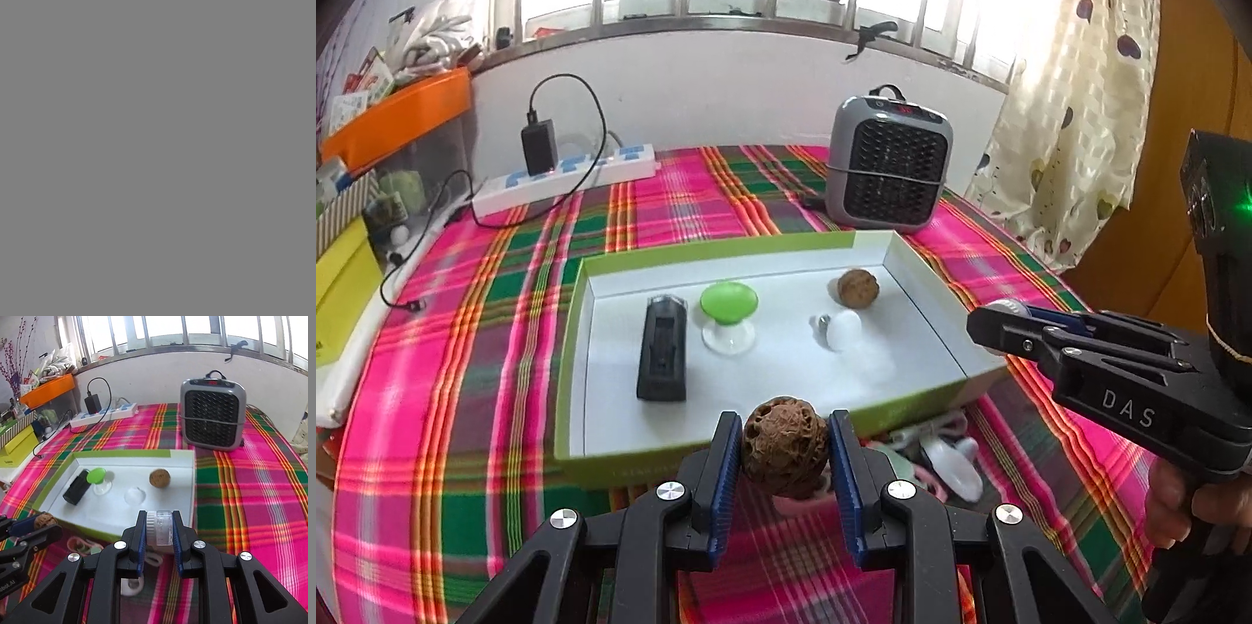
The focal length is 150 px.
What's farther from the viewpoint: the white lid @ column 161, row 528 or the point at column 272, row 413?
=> Looks like the point at column 272, row 413.
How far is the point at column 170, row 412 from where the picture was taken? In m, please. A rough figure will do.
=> Roughly 0.45 m from the viewpoint.
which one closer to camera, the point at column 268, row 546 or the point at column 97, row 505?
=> The point at column 268, row 546 is the nearer one.
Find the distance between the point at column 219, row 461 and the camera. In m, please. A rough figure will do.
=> That's 0.25 m.
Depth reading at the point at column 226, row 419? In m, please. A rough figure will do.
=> It's about 0.22 m away.
